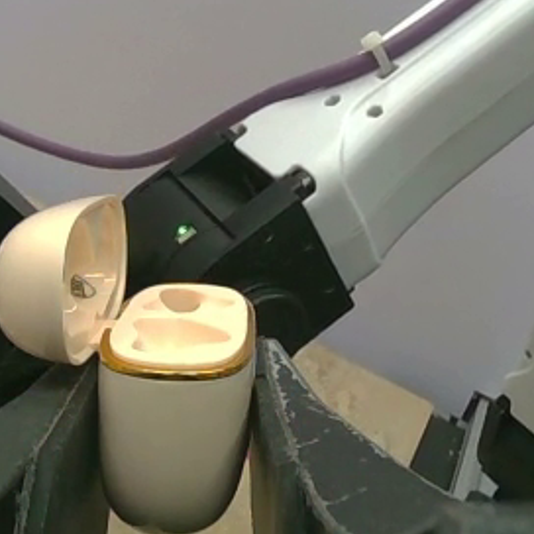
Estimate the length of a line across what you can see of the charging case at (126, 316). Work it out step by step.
Real size ≈ 4.9 cm
Edges: (58, 207), (235, 492)
Size in pixels = √((235 - 58)² + (492 - 207)²) = 335 px
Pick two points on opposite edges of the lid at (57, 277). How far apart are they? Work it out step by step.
Real size ≈ 2.3 cm
Edges: (50, 360), (65, 205)
Size in pixels = √((65 - 50)² + (360 - 205)²) = 156 px
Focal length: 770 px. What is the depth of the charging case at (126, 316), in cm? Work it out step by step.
Depth = focal length × real size / size in pixels = 770 × 4.9 / 335 = 11.3 cm
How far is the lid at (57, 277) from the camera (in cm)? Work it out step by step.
Depth = focal length × real size / size in pixels = 770 × 2.3 / 156 = 11.4 cm
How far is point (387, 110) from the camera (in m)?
0.265
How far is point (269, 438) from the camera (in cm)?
9.4
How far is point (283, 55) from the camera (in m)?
0.806
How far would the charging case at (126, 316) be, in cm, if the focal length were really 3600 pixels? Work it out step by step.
Depth = focal length × real size / size in pixels = 3600 × 4.9 / 335 = 52.7 cm
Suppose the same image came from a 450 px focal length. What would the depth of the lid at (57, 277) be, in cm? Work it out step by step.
Depth = focal length × real size / size in pixels = 450 × 2.3 / 156 = 6.6 cm
